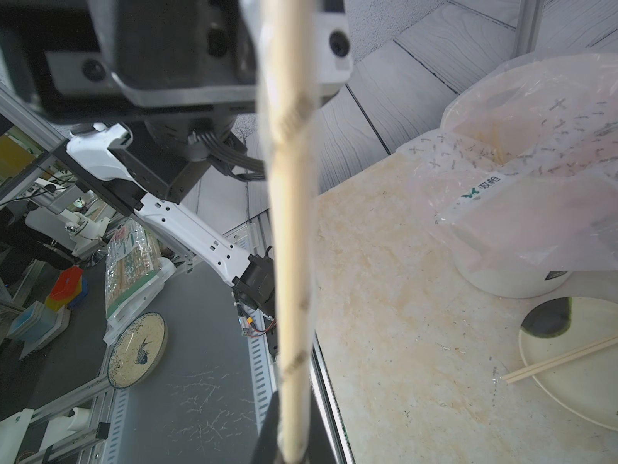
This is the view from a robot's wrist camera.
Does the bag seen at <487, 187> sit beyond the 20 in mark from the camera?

no

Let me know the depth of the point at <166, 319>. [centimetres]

65.3

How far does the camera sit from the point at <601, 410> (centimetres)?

30.8

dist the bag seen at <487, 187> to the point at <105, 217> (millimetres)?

1277

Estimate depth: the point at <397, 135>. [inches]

28.7

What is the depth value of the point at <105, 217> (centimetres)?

103.5

